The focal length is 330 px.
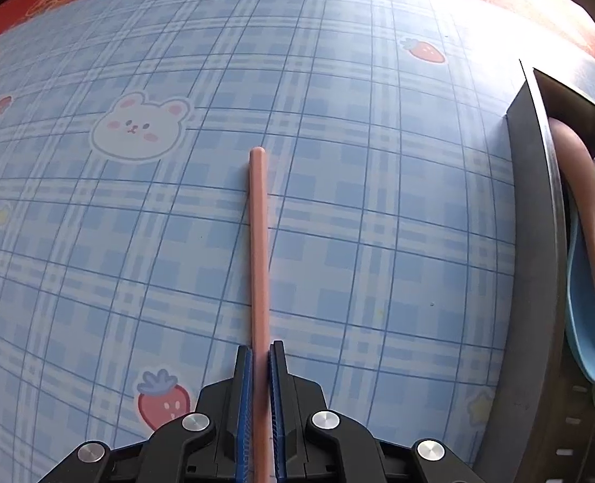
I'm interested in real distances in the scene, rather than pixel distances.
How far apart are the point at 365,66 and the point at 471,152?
0.257ft

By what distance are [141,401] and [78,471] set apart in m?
0.07

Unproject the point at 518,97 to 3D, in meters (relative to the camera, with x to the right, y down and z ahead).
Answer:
(0.130, -0.087, 0.150)

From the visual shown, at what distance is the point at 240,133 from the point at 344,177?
2.22 inches

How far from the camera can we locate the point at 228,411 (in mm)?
77

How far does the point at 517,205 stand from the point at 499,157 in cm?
2.9

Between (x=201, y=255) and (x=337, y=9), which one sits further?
(x=337, y=9)

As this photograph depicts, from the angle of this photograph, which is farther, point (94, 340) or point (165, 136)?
point (165, 136)

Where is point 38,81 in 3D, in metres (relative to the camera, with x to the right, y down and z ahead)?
(-0.216, -0.150, 0.200)

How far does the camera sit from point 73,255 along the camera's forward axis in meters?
0.14

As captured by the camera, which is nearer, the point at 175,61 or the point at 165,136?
the point at 165,136

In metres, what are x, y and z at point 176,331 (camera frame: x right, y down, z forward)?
(-0.049, 0.036, 0.126)

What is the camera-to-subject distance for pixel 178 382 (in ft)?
0.39

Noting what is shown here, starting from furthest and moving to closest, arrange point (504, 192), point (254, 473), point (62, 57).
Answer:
1. point (62, 57)
2. point (504, 192)
3. point (254, 473)

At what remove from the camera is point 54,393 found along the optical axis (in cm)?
11.5

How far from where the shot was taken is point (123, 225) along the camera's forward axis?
0.14 m

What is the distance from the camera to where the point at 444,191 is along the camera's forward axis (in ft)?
0.48

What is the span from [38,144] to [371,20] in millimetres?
246

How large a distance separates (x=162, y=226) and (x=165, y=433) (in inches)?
3.94

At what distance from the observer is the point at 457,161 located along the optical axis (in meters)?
0.15

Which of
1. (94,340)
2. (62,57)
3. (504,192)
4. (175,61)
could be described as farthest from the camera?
(62,57)

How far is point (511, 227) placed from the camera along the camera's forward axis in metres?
0.14

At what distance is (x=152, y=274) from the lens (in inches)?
5.32
